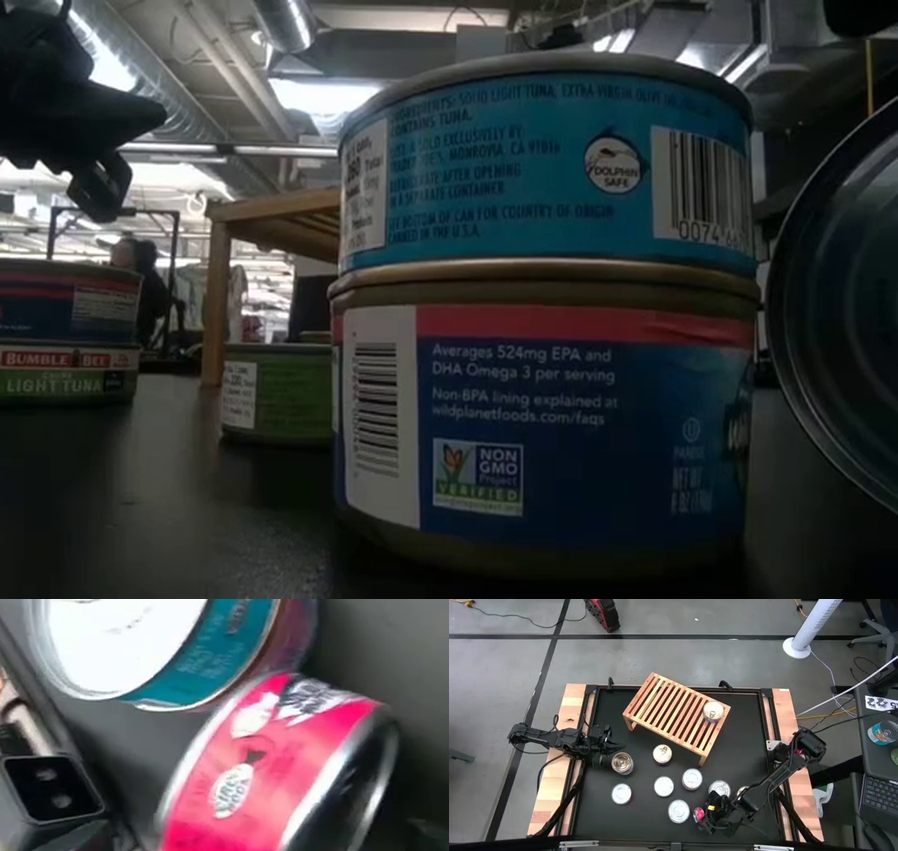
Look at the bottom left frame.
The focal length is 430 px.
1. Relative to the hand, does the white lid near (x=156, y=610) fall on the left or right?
Left.
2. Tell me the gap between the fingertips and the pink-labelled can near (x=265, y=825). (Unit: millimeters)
Around 18 mm.
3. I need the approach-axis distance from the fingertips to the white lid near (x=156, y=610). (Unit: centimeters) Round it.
Around 3 cm.
